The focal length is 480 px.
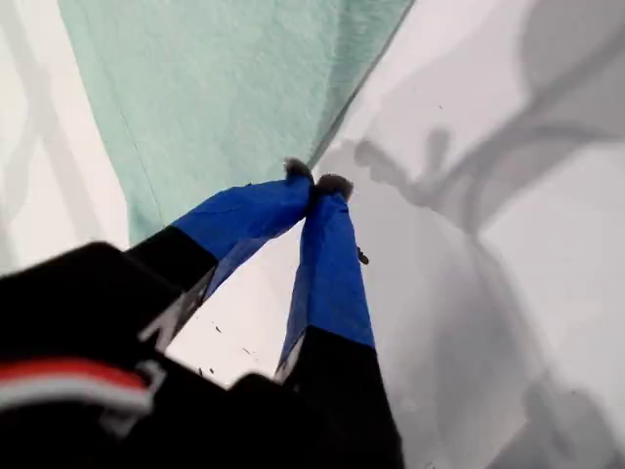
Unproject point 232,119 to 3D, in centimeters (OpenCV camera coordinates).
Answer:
(-4.7, -7.1, 29.5)

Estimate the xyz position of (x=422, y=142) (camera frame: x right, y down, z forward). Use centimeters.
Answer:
(5.0, -4.1, 21.1)

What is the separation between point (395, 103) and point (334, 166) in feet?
0.15

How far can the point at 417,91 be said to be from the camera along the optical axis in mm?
211

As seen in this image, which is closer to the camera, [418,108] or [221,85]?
[418,108]

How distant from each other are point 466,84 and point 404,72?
0.03 m

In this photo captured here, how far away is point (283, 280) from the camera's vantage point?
0.27 m

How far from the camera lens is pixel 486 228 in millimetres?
197

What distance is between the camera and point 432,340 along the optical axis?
216mm

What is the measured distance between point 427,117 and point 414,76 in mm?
20

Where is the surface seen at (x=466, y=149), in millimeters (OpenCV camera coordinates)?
(65, -35, 199)

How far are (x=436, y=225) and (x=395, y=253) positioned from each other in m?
0.03

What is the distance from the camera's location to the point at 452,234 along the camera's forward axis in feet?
0.68

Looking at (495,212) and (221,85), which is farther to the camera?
(221,85)

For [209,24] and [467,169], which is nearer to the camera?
[467,169]

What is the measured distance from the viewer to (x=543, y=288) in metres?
0.19

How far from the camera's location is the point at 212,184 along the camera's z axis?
0.31 meters

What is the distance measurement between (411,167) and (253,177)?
106 mm

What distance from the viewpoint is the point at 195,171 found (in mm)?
323

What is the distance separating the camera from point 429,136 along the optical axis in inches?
8.23

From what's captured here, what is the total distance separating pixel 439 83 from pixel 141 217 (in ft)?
0.83
